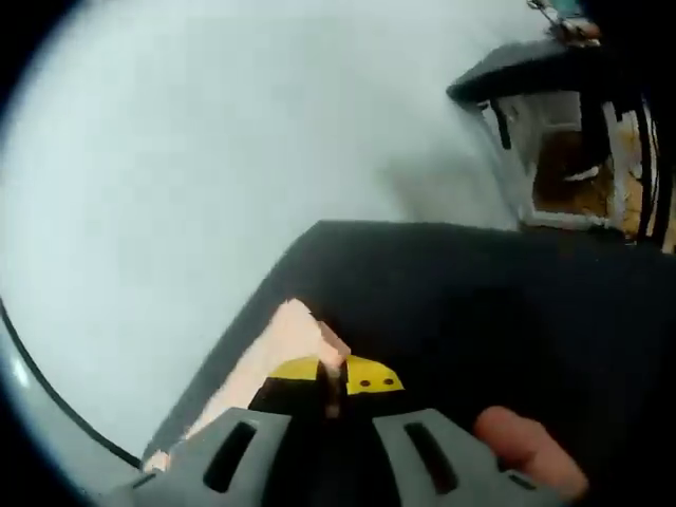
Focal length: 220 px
Find the difference in distance from the camera, the surface at (x=507, y=202) versus the surface at (x=171, y=373). Use centimeters.
30.3 centimeters
Is it the surface at (x=260, y=288) or the point at (x=475, y=306) that's farther from the camera?
the surface at (x=260, y=288)
From the point at (x=475, y=306), how far is the surface at (x=466, y=289), in centimeters?
1.4 centimeters
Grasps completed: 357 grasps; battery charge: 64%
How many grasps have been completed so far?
357 grasps
Can you tell me which is farther away, the surface at (x=466, y=289) or the surface at (x=375, y=123)?
the surface at (x=375, y=123)
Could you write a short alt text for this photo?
A wide-angle view from a gripper shows its grey fingers in front of a dark surface, with a pale area beyond.
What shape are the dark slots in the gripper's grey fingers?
They are elongated, slanted slots.
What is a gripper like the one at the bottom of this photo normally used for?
It is normally used for grasping, holding and moving objects.
